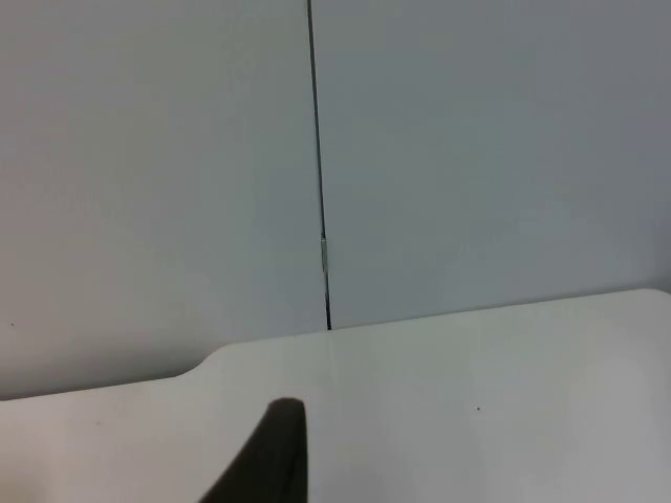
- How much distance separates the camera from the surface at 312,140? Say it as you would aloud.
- Nineteen inches
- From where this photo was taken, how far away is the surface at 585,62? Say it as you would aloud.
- Eighteen inches
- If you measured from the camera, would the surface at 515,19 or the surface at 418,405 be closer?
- The surface at 515,19
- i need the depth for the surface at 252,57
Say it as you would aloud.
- Sixteen inches
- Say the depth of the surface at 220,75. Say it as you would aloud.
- Seventeen inches
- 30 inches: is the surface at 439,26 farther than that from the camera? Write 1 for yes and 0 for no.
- 0
